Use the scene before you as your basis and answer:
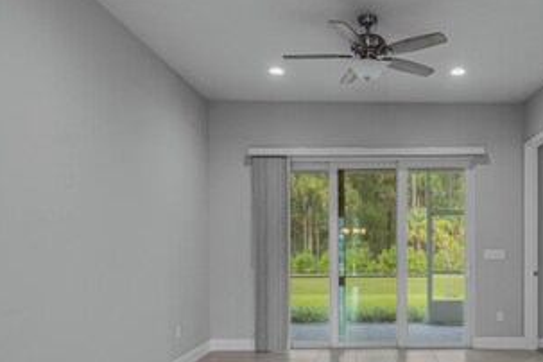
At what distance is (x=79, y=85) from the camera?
13.0 feet

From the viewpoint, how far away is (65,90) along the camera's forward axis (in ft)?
12.4

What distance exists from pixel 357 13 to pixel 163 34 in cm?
166

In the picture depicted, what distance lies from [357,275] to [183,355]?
2.27 metres

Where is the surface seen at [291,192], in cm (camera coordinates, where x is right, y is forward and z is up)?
(28, 672, -17)

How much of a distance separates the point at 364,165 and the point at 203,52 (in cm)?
241

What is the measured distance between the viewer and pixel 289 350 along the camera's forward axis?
634cm

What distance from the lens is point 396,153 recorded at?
6.37m

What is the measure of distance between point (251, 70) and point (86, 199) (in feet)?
7.67

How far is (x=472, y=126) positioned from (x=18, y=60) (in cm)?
486

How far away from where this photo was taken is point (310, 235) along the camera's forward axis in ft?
21.7

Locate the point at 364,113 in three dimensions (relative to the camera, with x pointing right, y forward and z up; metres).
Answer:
(1.16, 6.51, 0.79)

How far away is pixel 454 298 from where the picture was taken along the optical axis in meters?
6.23

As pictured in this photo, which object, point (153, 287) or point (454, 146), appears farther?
point (454, 146)

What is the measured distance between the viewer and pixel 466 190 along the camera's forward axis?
6.31 m

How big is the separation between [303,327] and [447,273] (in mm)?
1939

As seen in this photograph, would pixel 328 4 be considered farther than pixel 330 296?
No

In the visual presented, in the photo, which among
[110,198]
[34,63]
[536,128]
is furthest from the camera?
[536,128]

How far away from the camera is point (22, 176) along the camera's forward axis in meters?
3.27

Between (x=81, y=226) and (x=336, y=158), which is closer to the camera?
(x=81, y=226)

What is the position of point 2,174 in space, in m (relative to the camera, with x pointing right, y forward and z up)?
(-1.37, 3.12, 0.00)

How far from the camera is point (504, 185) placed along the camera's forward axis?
6180 mm

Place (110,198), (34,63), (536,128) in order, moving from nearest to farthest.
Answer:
(34,63) → (110,198) → (536,128)
